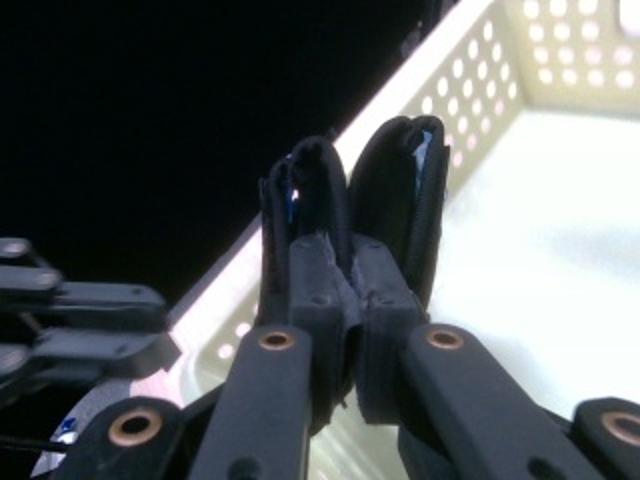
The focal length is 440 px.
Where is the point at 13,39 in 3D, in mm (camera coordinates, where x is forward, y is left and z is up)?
(377, 280, 184)

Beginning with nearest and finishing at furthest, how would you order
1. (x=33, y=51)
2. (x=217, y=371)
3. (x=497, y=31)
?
(x=217, y=371) < (x=497, y=31) < (x=33, y=51)

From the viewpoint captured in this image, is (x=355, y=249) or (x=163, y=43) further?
(x=163, y=43)

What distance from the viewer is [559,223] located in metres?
0.251

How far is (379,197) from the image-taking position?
0.118 meters

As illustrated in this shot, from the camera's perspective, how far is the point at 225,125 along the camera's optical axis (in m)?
0.514

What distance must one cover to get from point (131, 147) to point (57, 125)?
7.4 cm

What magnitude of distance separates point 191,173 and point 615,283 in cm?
43.1

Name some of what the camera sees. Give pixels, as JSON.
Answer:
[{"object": "folded black fabric", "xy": [355, 205]}]

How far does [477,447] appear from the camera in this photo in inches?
2.00

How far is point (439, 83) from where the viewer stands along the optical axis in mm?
262

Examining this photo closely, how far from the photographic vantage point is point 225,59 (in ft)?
1.592

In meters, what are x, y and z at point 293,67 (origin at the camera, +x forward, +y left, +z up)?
(0.531, 0.033, 0.212)

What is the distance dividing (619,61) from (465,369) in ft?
0.836

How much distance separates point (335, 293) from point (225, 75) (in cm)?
47.0

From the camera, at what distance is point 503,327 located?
236 mm

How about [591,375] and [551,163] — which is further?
[551,163]

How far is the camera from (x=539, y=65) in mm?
278
